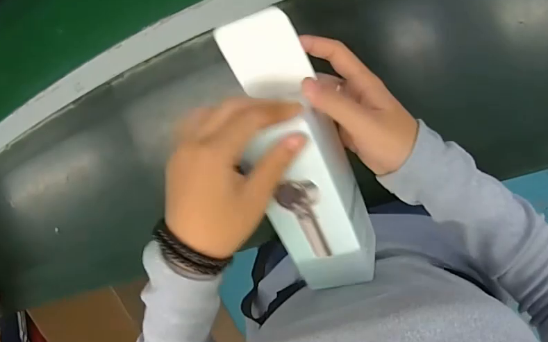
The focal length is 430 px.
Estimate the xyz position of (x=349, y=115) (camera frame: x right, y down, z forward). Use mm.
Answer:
(50, -38, 284)

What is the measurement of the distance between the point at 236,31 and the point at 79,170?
439 mm

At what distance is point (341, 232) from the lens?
33.1 centimetres

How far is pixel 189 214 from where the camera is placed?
27.7 cm

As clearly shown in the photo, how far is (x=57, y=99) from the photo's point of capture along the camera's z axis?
588 millimetres

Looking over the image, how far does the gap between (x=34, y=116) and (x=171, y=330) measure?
1.590ft

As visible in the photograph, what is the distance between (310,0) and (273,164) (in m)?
0.303

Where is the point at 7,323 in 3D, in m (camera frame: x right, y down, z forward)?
(-0.821, 0.421, 1.057)

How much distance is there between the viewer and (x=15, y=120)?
0.614 metres

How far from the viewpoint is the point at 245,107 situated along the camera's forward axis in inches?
10.99

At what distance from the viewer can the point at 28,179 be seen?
651 mm

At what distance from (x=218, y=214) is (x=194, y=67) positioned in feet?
1.066

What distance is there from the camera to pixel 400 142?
28.4cm

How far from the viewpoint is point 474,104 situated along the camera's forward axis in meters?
0.495

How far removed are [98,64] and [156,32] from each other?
10.0 cm

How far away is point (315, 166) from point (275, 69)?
0.082m

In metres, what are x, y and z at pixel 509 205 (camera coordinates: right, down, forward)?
(0.183, 0.021, 0.297)

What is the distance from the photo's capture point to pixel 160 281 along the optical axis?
28.1 centimetres
